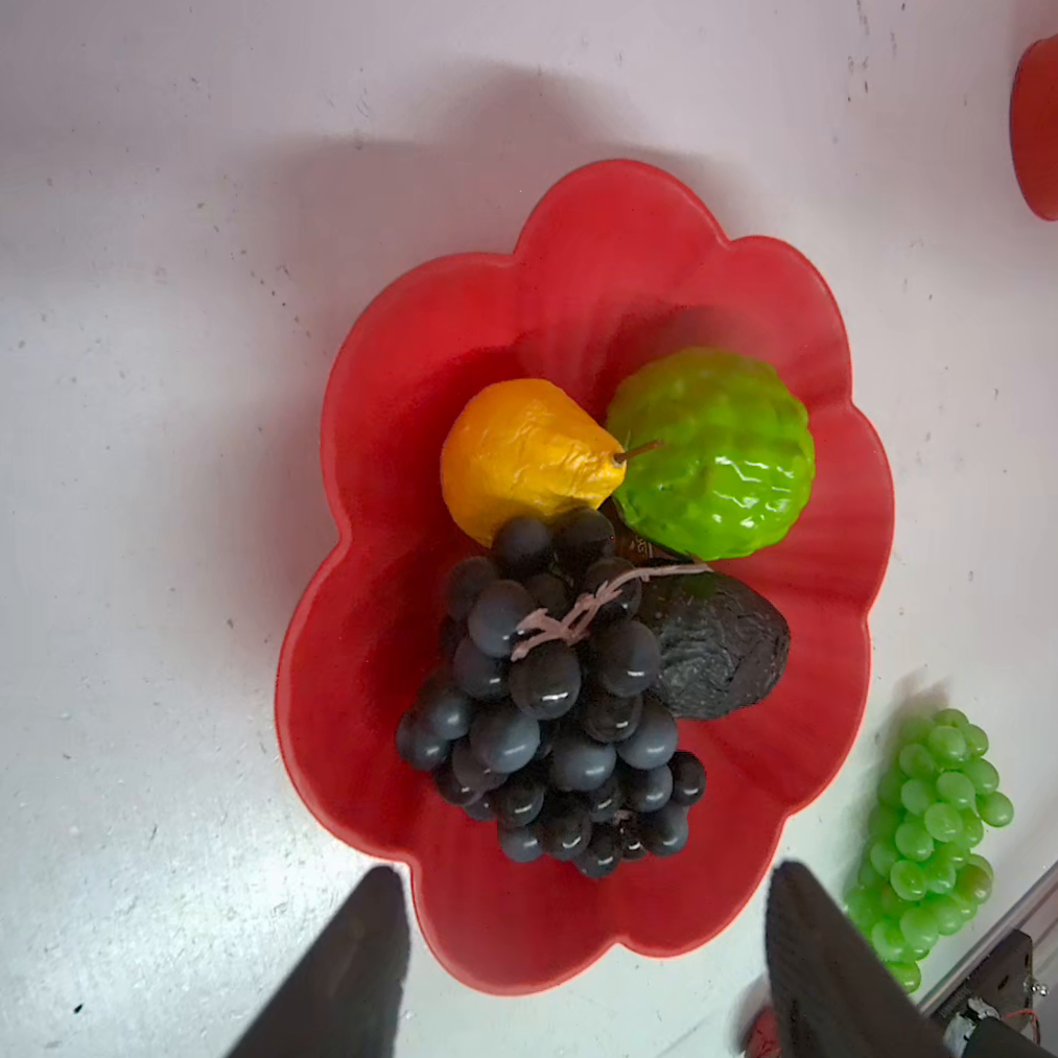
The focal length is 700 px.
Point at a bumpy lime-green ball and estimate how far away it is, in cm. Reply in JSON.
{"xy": [716, 491], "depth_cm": 23.1}
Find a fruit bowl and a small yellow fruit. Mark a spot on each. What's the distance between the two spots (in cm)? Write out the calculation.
Fruit bowl: pixel (626, 278), depth ≈ 24.7 cm
Small yellow fruit: pixel (529, 461), depth ≈ 20.4 cm
Gap in the image plane ≈ 7.0 cm
Depth gap = 24.7 − 20.4 = 4.3 cm
Total distance = √(gap in the image plane² + depth gap²) = √(7.0² + 4.3²) = 8.2 cm
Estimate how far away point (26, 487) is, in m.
0.180
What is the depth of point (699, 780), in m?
0.259
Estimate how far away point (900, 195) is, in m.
0.382
